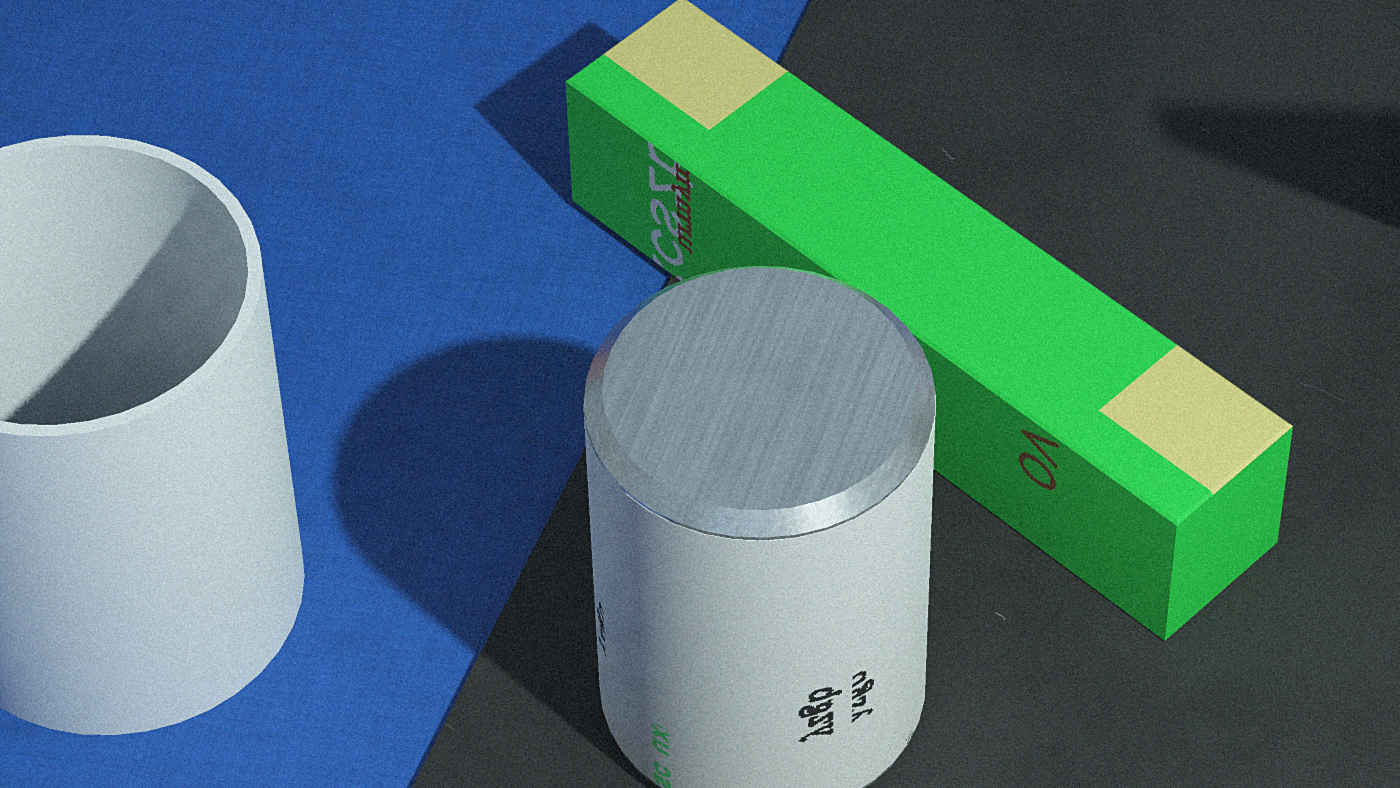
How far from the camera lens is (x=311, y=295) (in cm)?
111.5

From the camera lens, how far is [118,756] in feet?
3.37

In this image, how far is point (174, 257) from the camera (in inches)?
40.28

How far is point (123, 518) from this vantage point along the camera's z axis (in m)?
0.97

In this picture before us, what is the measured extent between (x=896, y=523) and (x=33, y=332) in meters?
0.22

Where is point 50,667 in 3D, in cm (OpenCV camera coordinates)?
(-14.6, 6.1, 101.3)

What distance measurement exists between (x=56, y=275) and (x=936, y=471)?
0.695 feet

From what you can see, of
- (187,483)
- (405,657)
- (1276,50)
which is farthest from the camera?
(1276,50)

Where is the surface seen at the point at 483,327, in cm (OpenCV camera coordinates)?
(-5.3, -1.6, 110.7)

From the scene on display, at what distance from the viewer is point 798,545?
0.93 meters

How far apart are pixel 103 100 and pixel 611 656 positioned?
25.0 centimetres

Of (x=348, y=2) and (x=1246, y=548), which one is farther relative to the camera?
(x=348, y=2)

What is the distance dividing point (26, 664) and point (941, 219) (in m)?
0.24

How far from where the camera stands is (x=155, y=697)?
1023 mm

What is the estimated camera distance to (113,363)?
1059 millimetres

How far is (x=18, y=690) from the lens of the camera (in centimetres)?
102.5
